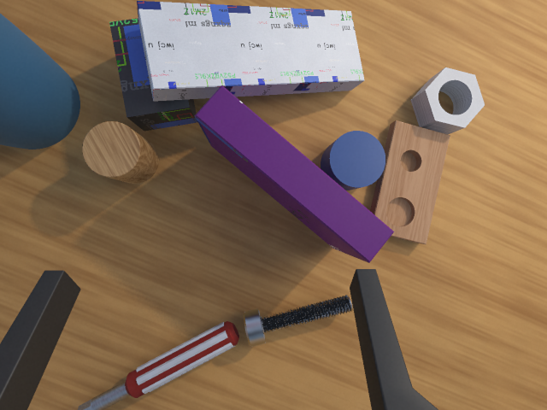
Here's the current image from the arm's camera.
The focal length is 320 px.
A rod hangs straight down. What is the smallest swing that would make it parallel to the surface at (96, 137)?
approx. 90 degrees
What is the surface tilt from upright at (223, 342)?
approx. 82 degrees
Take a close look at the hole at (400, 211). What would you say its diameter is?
approx. 0.02 m
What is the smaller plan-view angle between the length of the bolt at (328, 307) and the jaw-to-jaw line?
approx. 13 degrees
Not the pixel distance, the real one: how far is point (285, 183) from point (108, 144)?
approx. 0.11 m
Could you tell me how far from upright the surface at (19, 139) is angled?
approx. 3 degrees
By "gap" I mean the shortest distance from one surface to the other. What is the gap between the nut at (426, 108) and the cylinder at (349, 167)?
approx. 0.05 m
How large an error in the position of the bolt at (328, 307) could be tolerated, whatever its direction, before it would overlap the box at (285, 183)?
approx. 0.03 m
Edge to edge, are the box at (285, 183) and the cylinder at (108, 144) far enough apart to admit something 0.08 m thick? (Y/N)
N
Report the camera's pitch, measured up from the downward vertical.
approx. 5 degrees
